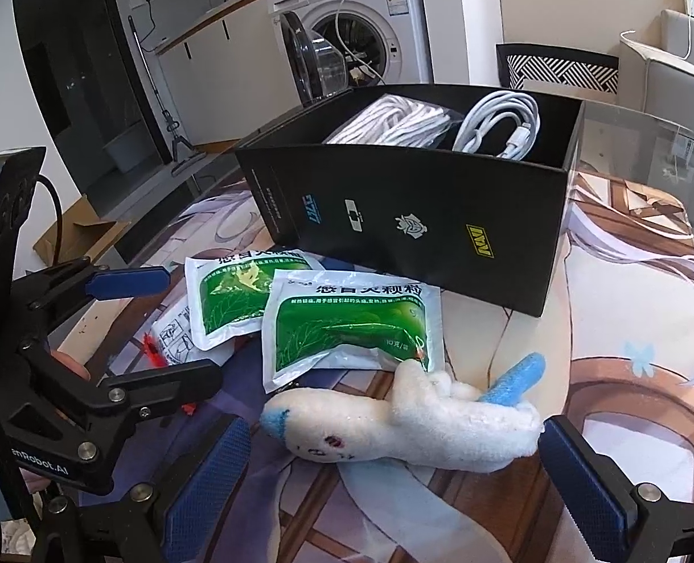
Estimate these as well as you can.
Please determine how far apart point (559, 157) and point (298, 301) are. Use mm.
186
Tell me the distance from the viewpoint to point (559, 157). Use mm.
189
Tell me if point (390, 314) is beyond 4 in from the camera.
yes
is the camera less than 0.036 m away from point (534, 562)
no
